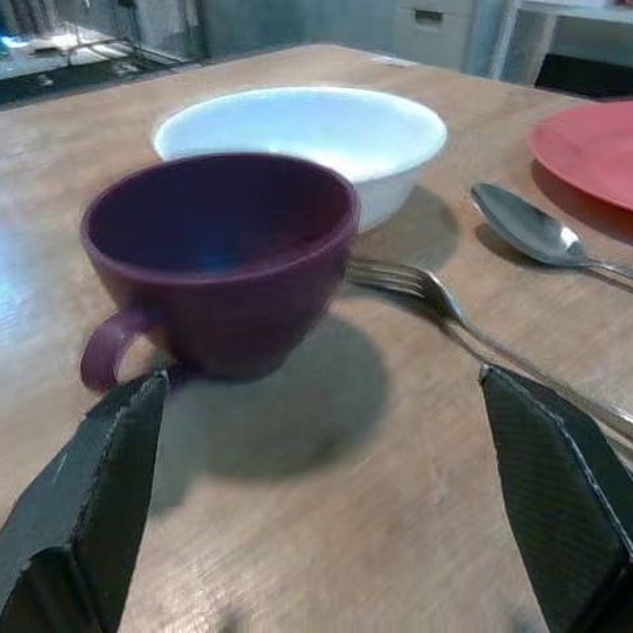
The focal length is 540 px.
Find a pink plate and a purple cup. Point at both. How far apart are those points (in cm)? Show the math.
Pink plate: at (621, 150), depth ≈ 36.3 cm
Purple cup: at (247, 297), depth ≈ 15.9 cm
Difference in the image plane ≈ 26.7 cm
Depth difference = 36.3 − 15.9 = 20.4 cm
Straight-line distance = √(difference in the image plane² + depth difference²) = √(26.7² + 20.4²) = 33.6 cm
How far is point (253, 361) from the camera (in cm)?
19.2
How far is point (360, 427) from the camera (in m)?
0.191
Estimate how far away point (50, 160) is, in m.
0.399
